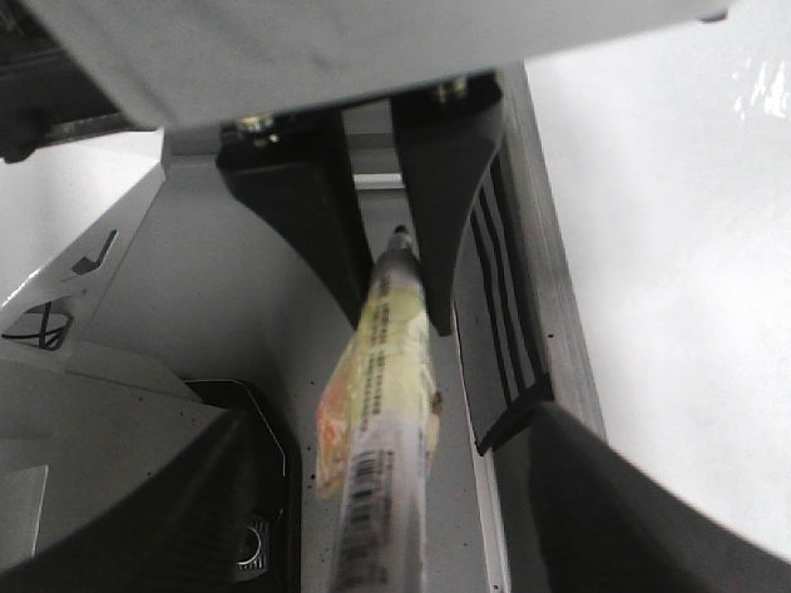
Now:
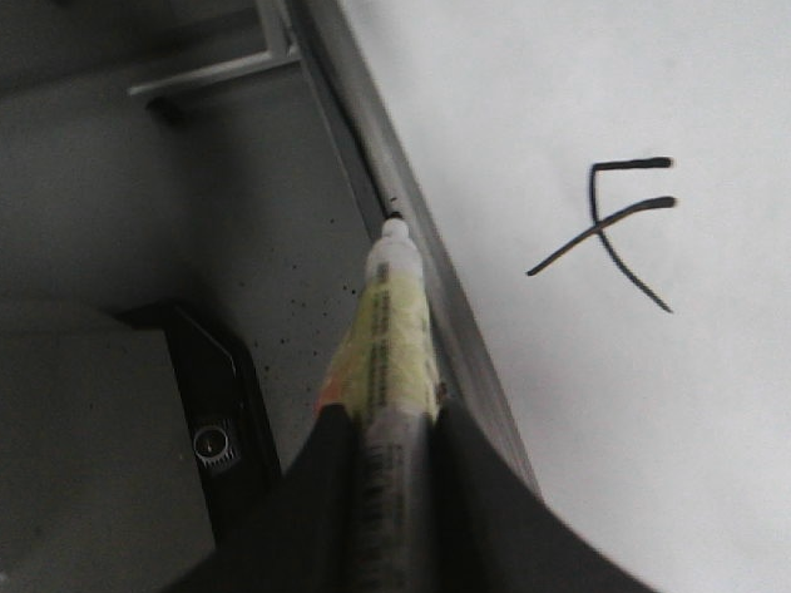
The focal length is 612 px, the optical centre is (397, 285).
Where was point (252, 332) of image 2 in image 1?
[309, 435]
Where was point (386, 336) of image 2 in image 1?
moved
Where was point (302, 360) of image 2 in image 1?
hidden
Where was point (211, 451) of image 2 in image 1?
[241, 555]
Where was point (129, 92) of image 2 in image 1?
hidden
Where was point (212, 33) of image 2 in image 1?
[351, 151]
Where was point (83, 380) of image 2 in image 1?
[149, 441]
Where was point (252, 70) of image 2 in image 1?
[377, 191]
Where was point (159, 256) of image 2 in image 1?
[244, 337]
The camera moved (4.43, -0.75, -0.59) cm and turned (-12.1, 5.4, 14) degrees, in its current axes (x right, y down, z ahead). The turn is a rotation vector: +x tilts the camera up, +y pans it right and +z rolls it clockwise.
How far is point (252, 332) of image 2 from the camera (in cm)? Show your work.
In image 1: (309, 435)
Lens distortion: small
Corrected for the turn = (309, 435) rotated by (12.1, -5.4, -14) degrees = (276, 329)
Disparity in x = 276 - 252 = 24 px
Pixels from centre = 276 - 397 = -121 px
Depth = (focal length · move right - pixels from centre · move ahead) / disparity = (612 · 4.43 - (-121) · (-0.59)) / 24 = (2711.16 - 71.39) / 24 = 2639.77 / 24 = 110.0 cm
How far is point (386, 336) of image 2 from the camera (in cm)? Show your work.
In image 1: it moved, so can't triangulate
Depth ≈ 12.9 cm
